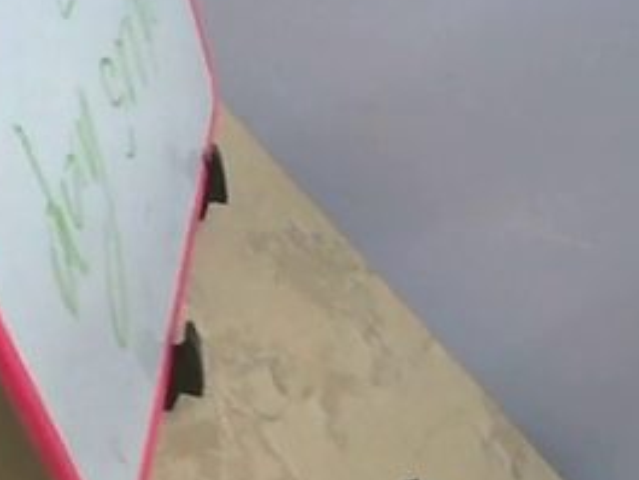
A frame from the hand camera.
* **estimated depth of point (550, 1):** 25.0 in
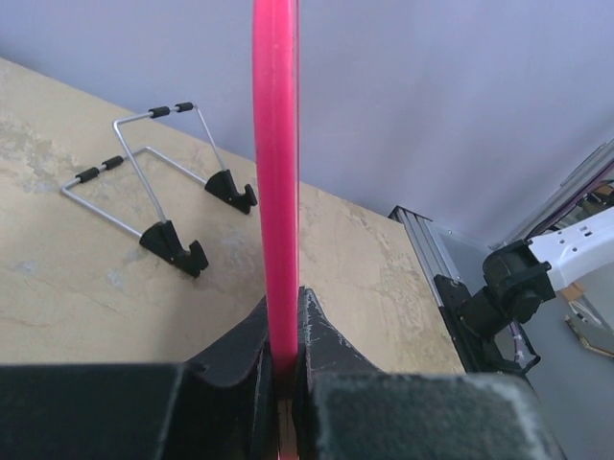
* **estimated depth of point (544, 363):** 24.4 in
